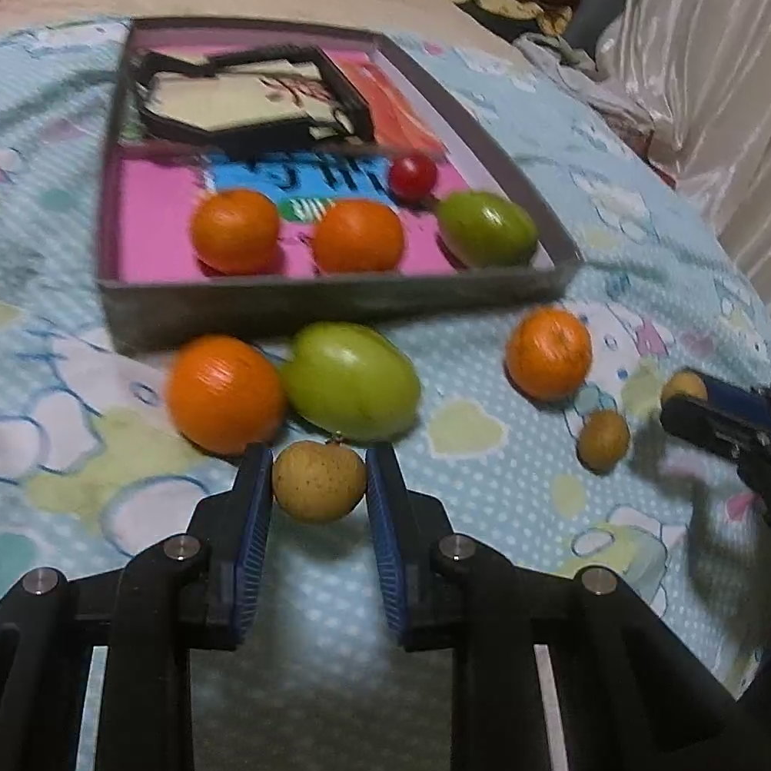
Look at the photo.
Of the loose orange at column 549, row 351 and the small red fruit at column 413, row 174, the narrower object in reality is the small red fruit.
With the small red fruit at column 413, row 174 as reference, camera depth of the green fruit at column 353, row 380: closer.
Since the loose orange at column 549, row 351 won't move, the small brown fruit at column 318, row 480 must go to the right in the image to meet it.
The horizontal direction the loose orange at column 549, row 351 must move in the image to reach the green fruit at column 353, row 380 is left.
Considering only the image's vertical axis, the way the grey box at column 327, row 301 lies from the small brown fruit at column 318, row 480 is up.
